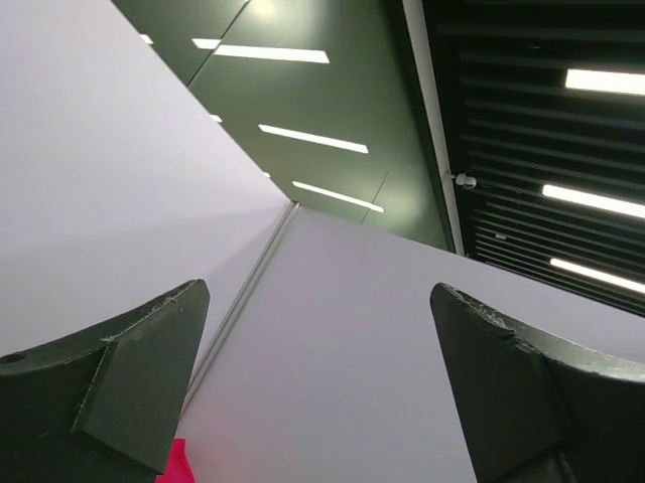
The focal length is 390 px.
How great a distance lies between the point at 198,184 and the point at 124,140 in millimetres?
210

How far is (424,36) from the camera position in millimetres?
1957

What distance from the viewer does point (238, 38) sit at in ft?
3.693

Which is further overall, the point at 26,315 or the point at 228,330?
the point at 228,330

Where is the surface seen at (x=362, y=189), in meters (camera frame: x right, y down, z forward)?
(0.204, -0.297, 2.104)

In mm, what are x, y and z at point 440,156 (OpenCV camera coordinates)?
(844, -642, 2833)

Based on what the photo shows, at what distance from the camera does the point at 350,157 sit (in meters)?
1.892

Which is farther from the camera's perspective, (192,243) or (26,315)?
(192,243)

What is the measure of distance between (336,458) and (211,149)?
2.588ft

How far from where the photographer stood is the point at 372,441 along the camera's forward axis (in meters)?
0.886

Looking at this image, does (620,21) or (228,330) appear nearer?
(228,330)

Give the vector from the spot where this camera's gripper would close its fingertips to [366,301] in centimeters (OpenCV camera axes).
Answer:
(11.4, 13.0, 89.7)

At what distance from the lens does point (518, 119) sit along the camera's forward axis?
2347 millimetres

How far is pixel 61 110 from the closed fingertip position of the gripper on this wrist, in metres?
0.722

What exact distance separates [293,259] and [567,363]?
1.133 m

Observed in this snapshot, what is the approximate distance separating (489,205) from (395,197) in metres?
1.209

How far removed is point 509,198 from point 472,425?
129.80 inches

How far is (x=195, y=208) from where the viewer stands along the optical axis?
3.140 feet

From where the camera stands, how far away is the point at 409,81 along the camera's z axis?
6.900 feet

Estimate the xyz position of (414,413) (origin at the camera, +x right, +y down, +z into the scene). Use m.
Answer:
(0.204, 0.379, 0.880)

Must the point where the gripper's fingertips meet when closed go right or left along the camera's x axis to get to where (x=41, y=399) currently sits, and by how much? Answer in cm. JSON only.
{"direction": "left", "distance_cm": 4.3}

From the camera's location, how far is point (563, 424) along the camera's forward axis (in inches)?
2.80

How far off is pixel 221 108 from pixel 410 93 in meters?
1.380

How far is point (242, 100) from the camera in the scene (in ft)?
3.992

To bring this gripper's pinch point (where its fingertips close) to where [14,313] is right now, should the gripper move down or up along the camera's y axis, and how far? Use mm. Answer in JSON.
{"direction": "down", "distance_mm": 102}

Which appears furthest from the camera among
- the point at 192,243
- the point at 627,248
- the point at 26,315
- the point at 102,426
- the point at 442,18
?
the point at 627,248

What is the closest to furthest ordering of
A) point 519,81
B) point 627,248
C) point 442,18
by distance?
1. point 442,18
2. point 519,81
3. point 627,248
